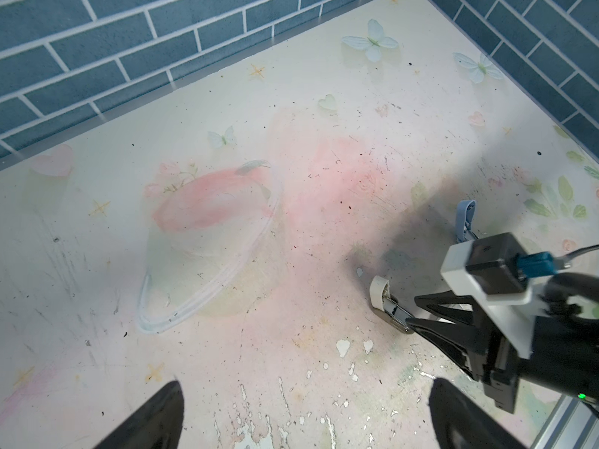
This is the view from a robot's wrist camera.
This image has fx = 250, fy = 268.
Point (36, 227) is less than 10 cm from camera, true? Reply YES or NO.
NO
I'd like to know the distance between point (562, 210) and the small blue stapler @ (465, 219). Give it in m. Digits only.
0.25
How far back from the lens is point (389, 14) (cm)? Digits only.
58
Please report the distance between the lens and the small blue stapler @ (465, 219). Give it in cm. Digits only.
36
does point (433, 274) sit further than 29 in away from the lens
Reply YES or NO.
NO
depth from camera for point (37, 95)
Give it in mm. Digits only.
362
